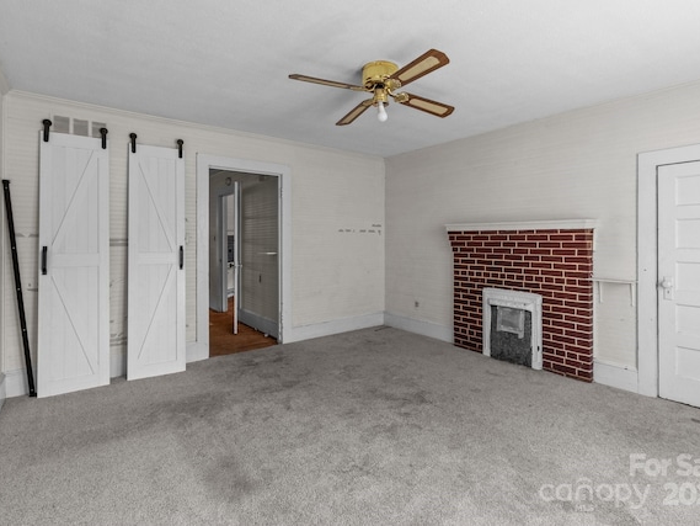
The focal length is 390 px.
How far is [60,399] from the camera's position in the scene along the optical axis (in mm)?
3307

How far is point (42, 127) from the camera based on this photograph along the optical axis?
3.53 m

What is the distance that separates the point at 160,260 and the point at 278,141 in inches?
79.9

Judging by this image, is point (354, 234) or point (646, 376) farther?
point (354, 234)

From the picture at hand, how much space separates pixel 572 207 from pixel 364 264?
288cm

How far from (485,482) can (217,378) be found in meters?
2.60

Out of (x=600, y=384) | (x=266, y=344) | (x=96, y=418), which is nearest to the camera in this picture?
(x=96, y=418)

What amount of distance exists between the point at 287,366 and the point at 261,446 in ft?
5.30

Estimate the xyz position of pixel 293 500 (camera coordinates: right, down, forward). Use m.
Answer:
(-0.28, 1.20, 1.99)

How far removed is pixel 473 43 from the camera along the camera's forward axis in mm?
2469

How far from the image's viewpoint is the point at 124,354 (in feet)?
13.0

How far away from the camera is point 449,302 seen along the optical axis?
5.03 metres

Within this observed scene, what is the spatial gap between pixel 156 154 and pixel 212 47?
1766mm

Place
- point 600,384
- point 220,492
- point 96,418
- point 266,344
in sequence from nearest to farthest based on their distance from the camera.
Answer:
point 220,492 < point 96,418 < point 600,384 < point 266,344

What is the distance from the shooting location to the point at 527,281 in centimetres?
411

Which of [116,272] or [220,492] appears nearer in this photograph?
[220,492]

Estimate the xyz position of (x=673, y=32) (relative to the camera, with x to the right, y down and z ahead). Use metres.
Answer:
(1.95, -1.38, 2.30)

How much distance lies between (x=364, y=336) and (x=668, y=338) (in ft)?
10.7

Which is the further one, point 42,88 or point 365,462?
point 42,88

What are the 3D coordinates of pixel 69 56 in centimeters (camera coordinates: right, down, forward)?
(-191, -141, 275)

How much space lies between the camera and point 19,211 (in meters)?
3.45

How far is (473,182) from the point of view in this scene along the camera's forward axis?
15.5ft

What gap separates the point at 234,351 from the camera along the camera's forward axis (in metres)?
4.77
